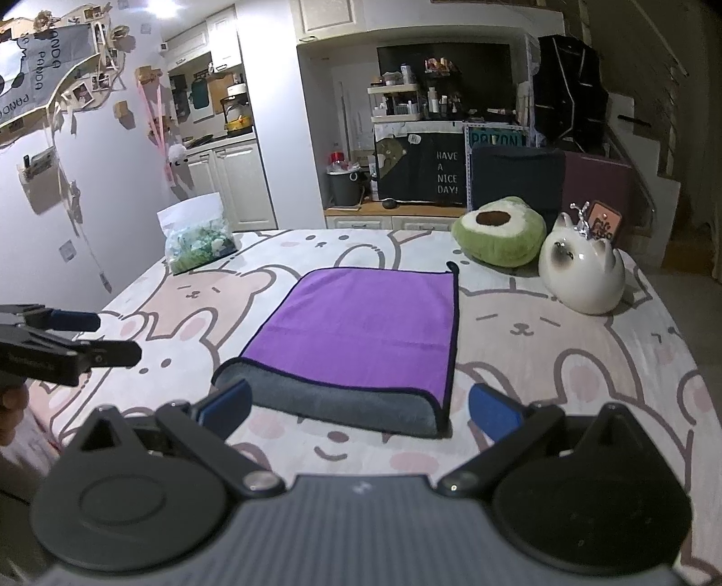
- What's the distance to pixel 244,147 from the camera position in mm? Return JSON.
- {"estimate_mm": 2313}
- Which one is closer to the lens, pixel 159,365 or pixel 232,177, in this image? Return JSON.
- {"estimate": "pixel 159,365"}
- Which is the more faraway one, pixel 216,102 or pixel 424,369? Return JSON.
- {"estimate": "pixel 216,102"}
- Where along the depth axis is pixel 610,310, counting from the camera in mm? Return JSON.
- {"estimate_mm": 443}
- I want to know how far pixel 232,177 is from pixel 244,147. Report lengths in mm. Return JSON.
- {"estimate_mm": 292}
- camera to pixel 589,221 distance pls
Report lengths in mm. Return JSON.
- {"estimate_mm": 459}
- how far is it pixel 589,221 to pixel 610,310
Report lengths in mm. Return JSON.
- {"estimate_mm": 152}
